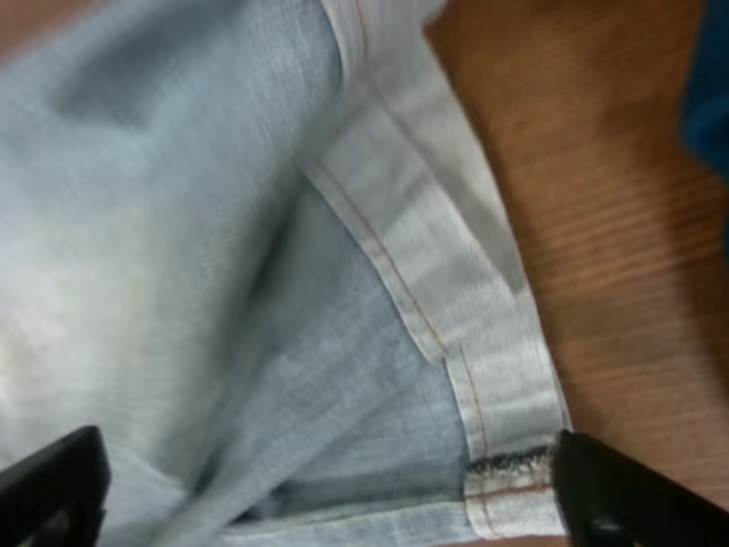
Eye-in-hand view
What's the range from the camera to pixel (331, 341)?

18.1 cm

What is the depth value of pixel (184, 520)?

22.2 cm

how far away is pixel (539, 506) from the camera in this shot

16.5 cm

